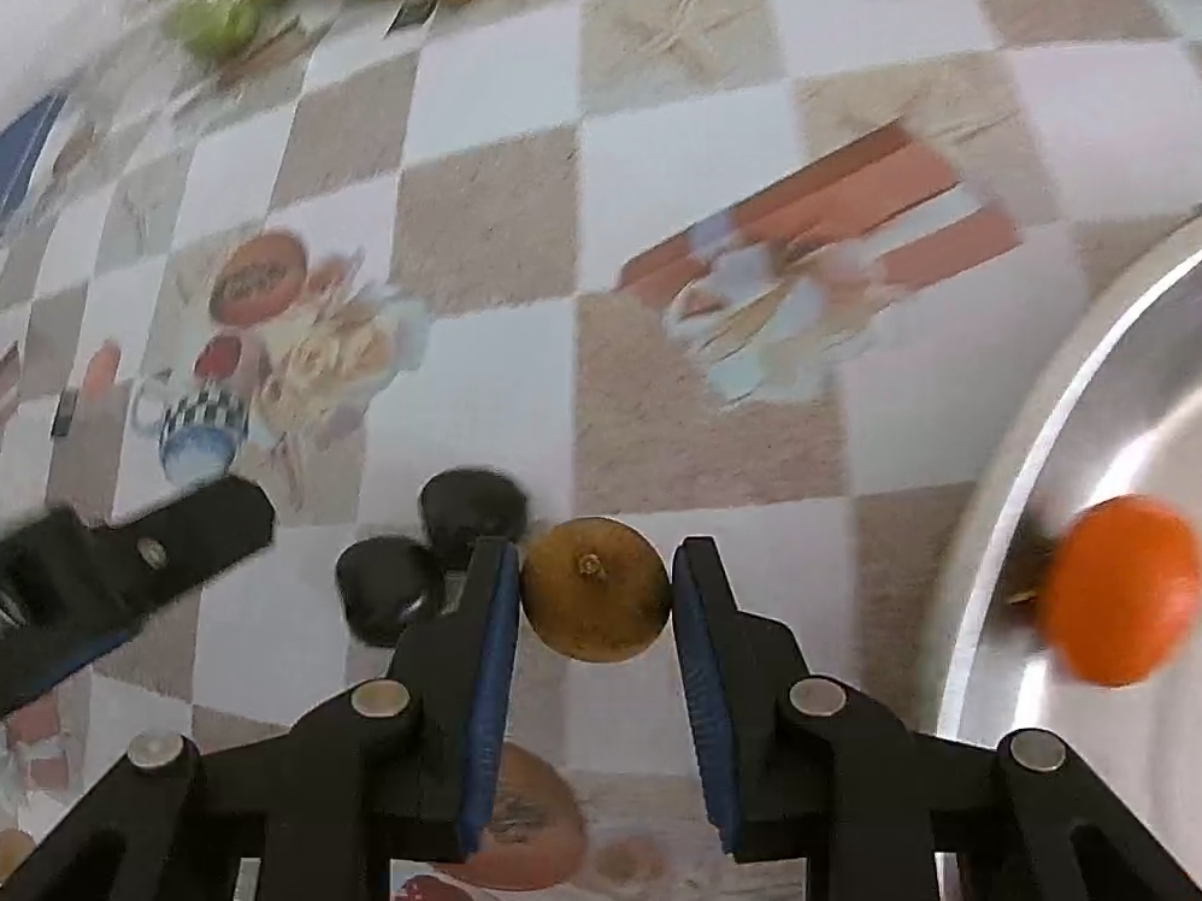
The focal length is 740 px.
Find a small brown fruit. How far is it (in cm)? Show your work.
Position in the image: (596, 588)
Edge pixels: (596, 518), (596, 661)
Apparent size = 661 - 518 = 143 px
Real size ≈ 2.4 cm
Distance = focal length * real size / apparent size = 740 * 2.4 / 143 = 12.4 cm
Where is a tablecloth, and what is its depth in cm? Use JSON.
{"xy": [893, 49], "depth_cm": 19.2}
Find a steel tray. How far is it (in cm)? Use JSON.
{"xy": [1049, 386], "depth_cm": 11.7}
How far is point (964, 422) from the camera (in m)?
0.15
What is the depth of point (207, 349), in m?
0.26
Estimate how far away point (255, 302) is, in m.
0.25
